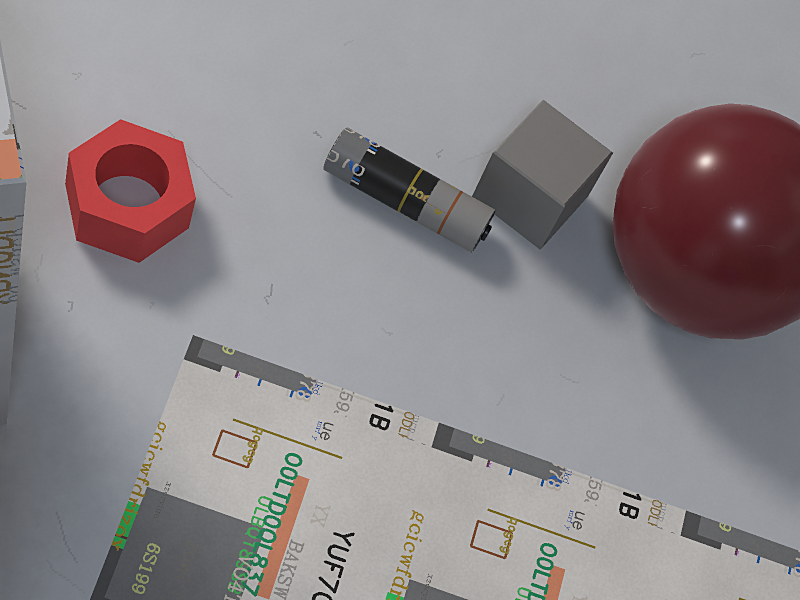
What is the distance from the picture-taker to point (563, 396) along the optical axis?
0.540 m

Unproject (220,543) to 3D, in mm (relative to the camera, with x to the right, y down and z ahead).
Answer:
(-47, 64, 497)

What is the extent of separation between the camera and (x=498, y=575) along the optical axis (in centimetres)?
51.0

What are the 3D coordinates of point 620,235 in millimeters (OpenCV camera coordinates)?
(62, -18, 532)

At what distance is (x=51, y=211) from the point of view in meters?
0.533

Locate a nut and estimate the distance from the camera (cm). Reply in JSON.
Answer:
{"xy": [140, 162], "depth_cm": 53.7}

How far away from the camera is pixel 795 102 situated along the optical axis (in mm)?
609

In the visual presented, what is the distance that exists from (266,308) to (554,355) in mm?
84

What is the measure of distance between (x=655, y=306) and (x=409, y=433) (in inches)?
3.06

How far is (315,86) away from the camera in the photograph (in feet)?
1.877

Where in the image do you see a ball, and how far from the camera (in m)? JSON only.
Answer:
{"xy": [715, 222], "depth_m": 0.508}

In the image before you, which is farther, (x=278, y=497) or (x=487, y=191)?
(x=487, y=191)

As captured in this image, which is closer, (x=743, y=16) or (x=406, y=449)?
(x=406, y=449)

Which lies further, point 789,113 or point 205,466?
point 789,113

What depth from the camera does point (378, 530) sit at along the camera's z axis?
509 millimetres

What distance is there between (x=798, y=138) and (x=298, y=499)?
0.550 feet

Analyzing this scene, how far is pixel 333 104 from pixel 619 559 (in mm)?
160

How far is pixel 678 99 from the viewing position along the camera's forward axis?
23.59 inches

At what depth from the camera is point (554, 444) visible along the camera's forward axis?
1.747 feet
